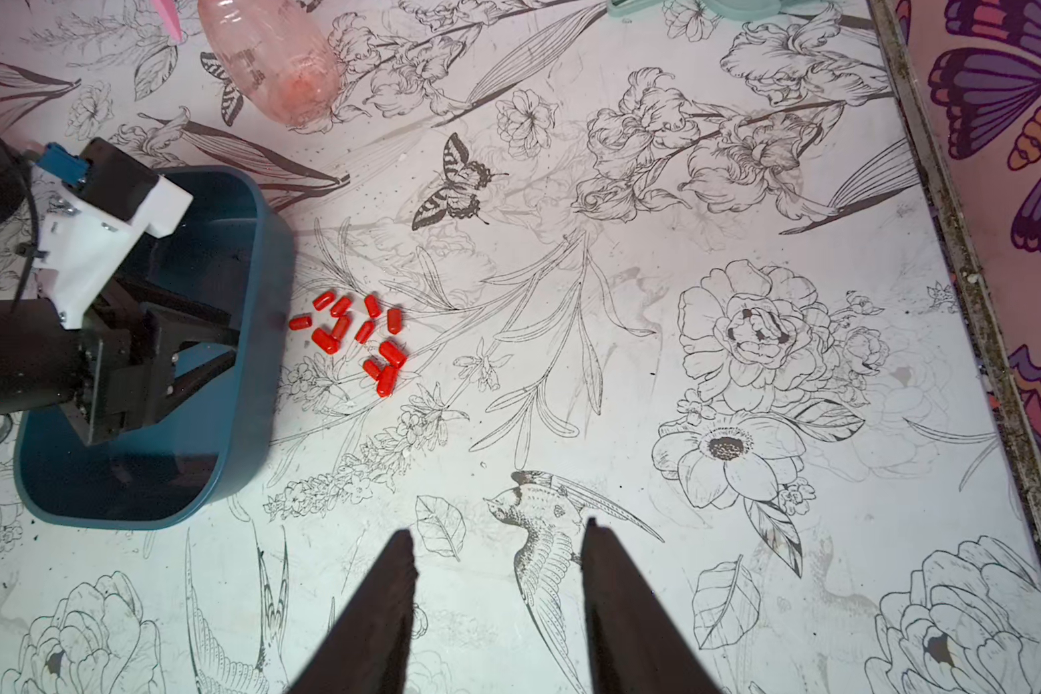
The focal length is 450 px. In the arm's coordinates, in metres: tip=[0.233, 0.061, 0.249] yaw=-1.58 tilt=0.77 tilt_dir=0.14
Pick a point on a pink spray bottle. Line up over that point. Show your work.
Pink spray bottle: at (264, 35)
Going straight down, the gripper lands at: (551, 477)
Error right in the picture: about -0.213 m
Error up in the picture: about 0.307 m
Picture right, in the arm's axes = (cos(yaw), sin(yaw)) = (cos(-1.58), sin(-1.58)) = (-0.009, -1.000)
Picture up, in the arm's axes = (-sin(yaw), cos(yaw)) = (1.000, -0.009)
Move = error right * picture right + error up * picture up = -0.213 * (-0.009, -1.000) + 0.307 * (1.000, -0.009) = (0.309, 0.210) m
New position = tip + move = (0.233, 0.061) + (0.309, 0.210) = (0.542, 0.271) m
Distance to move = sqrt(0.309^2 + 0.210^2) = 0.374 m
Lined up before the move (within 0.02 m)? 0.374 >= 0.02, so no
